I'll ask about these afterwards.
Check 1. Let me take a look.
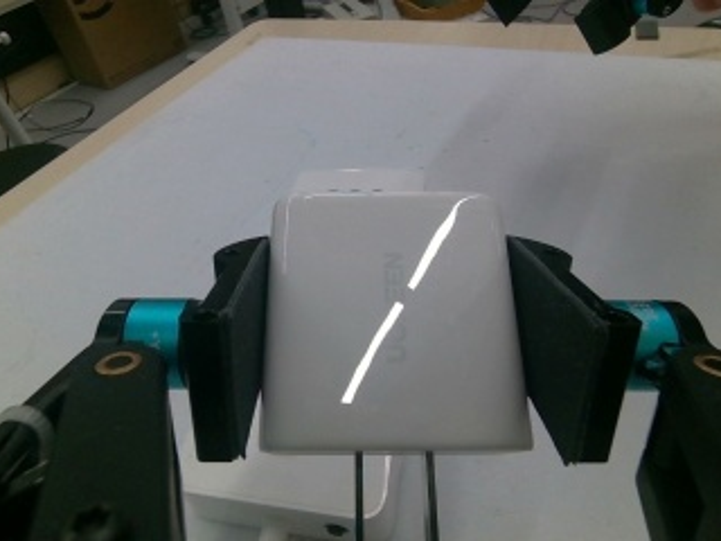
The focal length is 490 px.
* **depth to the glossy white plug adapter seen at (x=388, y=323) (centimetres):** 8
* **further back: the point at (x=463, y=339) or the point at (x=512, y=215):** point at (x=512, y=215)
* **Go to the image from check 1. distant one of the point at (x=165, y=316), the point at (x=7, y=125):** point at (x=7, y=125)
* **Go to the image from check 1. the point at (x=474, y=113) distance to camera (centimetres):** 41
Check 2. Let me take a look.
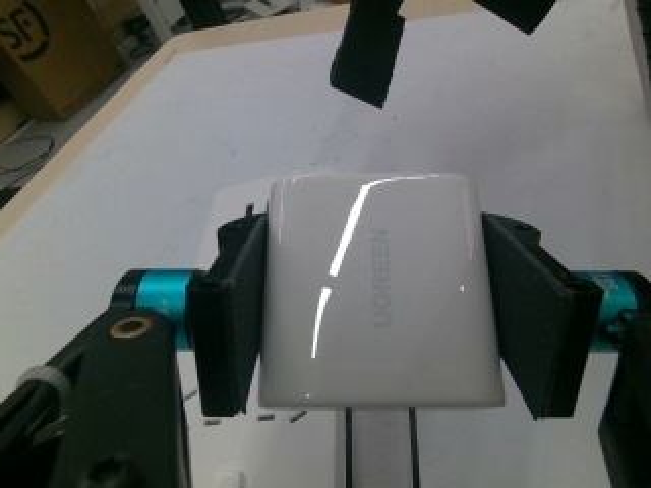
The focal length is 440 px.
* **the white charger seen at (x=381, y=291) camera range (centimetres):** 8
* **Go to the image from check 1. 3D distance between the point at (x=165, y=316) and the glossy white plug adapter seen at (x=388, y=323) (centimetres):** 3
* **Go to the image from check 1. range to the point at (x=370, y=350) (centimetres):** 8
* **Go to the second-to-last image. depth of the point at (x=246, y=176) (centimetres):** 39
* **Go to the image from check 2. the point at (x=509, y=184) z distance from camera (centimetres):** 27
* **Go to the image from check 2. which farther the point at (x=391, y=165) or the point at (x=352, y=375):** point at (x=391, y=165)
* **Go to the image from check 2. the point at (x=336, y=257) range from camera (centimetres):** 8
